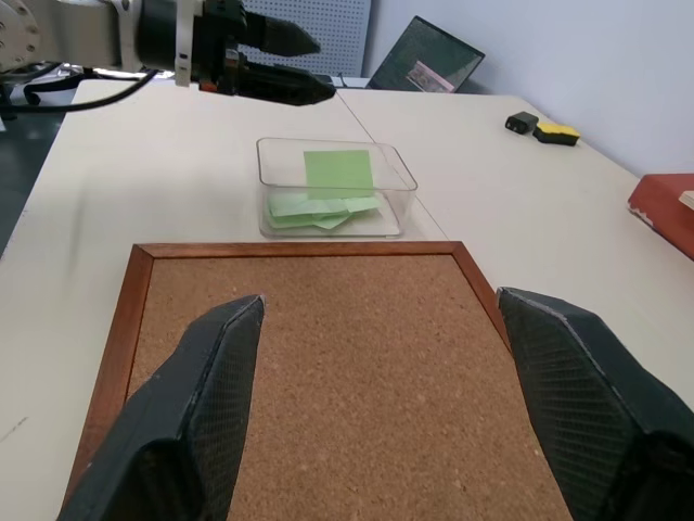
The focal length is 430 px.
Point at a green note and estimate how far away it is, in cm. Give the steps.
Pixel: (331, 168)
Endpoints: (307, 175), (371, 173)
Size in the image = √((371 - 307)² + (175 - 173)²) = 64 px
Actual size ≈ 6.6 cm
Distance from the camera = focal length · actual size / size in the image = 430 · 6.6 / 64 = 44.3 cm
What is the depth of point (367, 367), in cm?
28.4
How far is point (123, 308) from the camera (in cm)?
29.0
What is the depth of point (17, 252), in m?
0.333
